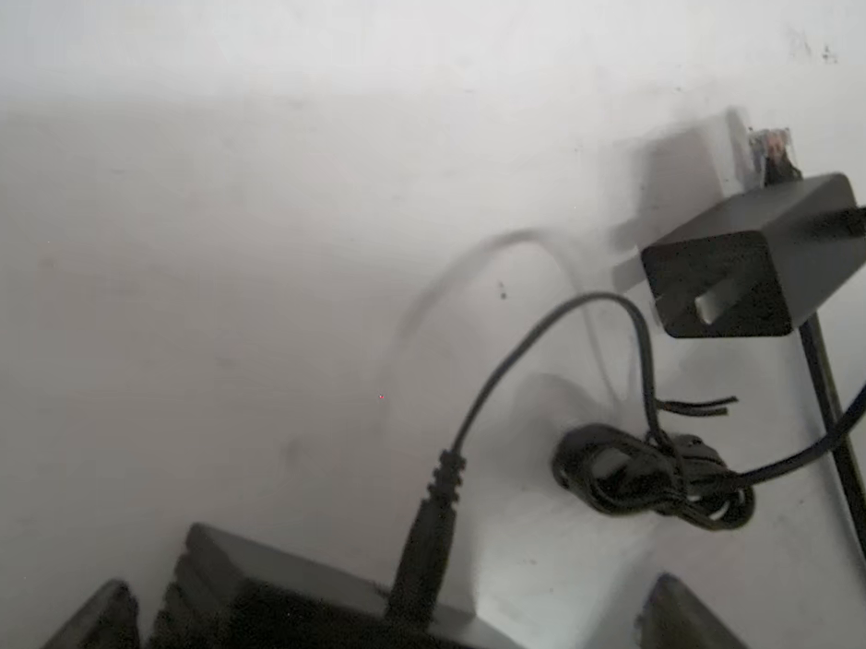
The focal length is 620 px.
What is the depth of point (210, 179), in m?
0.115
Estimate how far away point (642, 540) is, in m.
0.161
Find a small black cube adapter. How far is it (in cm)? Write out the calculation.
Position in the image: (756, 261)
Opposite edges: (653, 296), (859, 236)
Span in pixels = √((859 − 653)² + (296 − 236)²) = 215 px
Actual span ≈ 5.6 cm
Distance = focal length × actual span / span in pixels = 620 × 5.6 / 215 = 16.1 cm
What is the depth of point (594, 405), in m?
0.158
